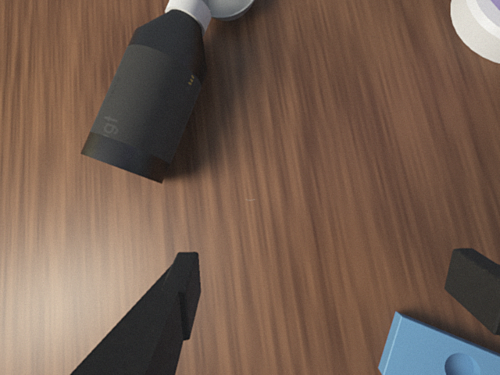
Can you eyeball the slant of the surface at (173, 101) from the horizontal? 62 degrees
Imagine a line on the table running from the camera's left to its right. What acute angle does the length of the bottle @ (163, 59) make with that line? 69 degrees
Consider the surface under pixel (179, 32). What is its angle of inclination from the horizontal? 44 degrees
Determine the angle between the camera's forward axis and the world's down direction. 14 degrees
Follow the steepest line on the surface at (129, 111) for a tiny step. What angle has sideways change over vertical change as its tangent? 74 degrees
